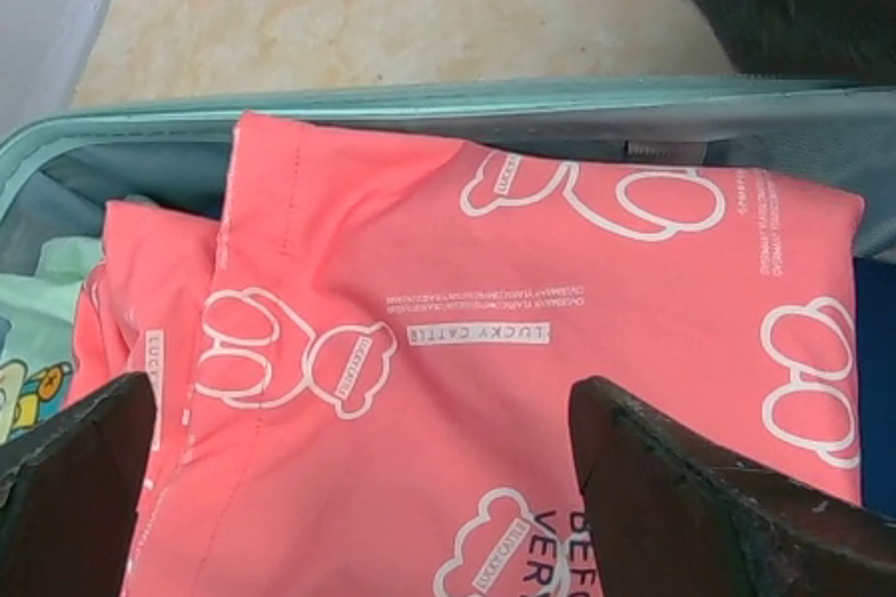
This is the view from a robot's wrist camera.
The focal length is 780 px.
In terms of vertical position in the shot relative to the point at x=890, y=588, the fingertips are further up.
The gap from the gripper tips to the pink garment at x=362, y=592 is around 8.5 cm.
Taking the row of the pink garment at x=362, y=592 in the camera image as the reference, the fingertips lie above it.
